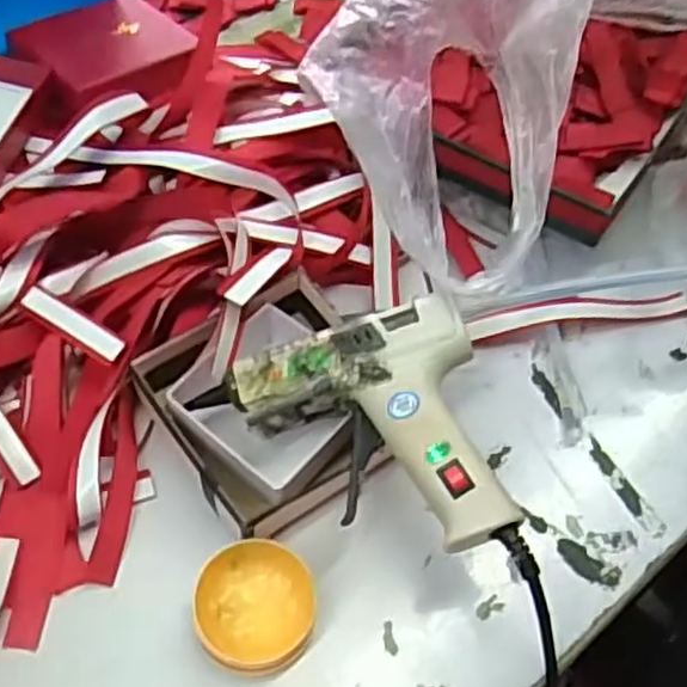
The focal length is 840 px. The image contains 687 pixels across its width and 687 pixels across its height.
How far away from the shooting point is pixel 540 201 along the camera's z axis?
1.197ft

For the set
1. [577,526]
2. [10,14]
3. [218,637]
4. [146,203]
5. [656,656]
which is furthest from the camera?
[656,656]

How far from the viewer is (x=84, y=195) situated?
17.58 inches

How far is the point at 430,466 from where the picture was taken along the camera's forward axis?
13.91 inches

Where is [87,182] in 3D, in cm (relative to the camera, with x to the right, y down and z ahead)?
(-13.5, -8.5, 45.1)

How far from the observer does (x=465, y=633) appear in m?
0.37

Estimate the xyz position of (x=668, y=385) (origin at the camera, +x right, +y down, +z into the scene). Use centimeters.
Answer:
(17.5, 2.3, 44.9)

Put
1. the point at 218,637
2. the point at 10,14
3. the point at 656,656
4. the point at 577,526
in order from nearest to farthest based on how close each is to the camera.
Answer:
the point at 218,637 < the point at 577,526 < the point at 10,14 < the point at 656,656

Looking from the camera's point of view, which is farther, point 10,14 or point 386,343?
point 10,14

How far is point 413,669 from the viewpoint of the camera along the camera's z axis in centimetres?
36.4

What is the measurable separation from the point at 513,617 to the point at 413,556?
0.05 metres

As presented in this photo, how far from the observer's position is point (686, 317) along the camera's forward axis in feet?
1.56

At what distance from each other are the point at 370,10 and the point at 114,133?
15.3 centimetres

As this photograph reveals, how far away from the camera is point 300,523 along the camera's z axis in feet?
1.29

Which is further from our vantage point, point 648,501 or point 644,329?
point 644,329

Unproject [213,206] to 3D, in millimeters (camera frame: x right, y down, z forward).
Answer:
(-70, -73, 456)

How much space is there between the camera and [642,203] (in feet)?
1.56

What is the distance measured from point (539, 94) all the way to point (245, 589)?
25.5cm

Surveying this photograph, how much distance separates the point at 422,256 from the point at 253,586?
0.17 metres

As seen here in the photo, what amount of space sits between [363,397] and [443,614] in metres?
0.11

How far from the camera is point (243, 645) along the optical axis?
355mm

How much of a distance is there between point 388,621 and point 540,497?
10.0 cm
